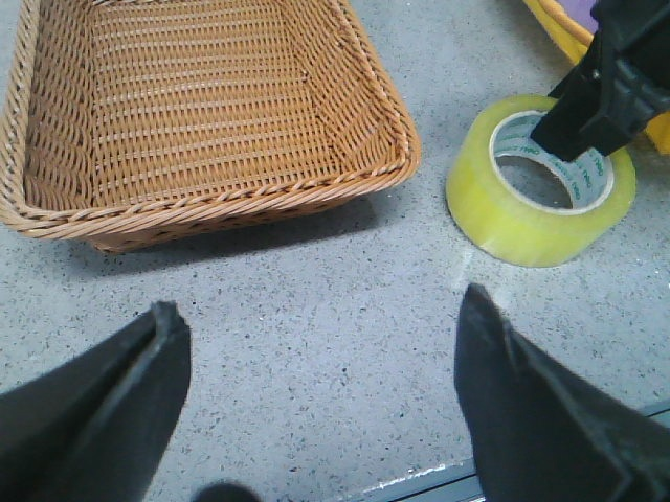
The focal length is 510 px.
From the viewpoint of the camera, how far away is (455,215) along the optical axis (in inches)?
14.05

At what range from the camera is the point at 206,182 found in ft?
1.16

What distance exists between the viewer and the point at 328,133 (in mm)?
390

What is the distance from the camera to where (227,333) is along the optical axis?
0.30 metres

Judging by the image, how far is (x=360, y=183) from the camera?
0.966ft

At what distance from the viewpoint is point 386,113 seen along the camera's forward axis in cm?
33.4

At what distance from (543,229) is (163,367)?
270 mm

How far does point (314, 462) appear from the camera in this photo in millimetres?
264

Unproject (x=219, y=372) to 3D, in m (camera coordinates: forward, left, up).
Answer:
(0.288, 0.065, -0.081)

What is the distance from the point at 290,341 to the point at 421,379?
0.258 ft

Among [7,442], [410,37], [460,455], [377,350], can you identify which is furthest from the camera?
[410,37]

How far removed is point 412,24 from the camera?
51.8 cm

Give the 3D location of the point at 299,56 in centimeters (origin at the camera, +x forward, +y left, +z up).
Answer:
(44.3, 3.1, 14.7)

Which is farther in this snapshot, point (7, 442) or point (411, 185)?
point (411, 185)

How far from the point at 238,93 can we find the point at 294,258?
156 millimetres

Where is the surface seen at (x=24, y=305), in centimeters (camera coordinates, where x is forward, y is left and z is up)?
(30.3, 18.2, -4.6)

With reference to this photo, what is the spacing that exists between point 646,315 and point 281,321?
233 millimetres

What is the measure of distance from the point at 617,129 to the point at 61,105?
34.6cm

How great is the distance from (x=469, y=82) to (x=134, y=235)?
321mm

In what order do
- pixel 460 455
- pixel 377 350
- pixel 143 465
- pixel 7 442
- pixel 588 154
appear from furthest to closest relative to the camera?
pixel 588 154 > pixel 377 350 > pixel 460 455 > pixel 143 465 > pixel 7 442

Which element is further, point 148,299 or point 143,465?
point 148,299

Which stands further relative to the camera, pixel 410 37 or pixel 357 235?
pixel 410 37

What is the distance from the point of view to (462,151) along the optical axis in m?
0.35
